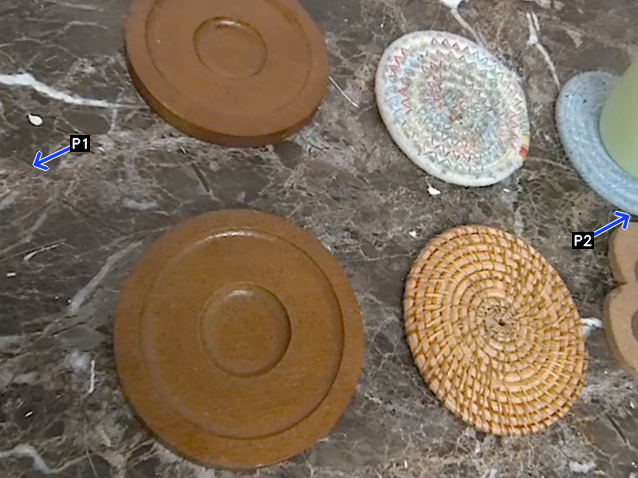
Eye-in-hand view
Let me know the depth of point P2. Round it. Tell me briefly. It's 39 cm away.
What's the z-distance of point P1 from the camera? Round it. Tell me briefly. It's about 29 cm away.
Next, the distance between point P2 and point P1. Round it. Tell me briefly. Roughly 34 cm.
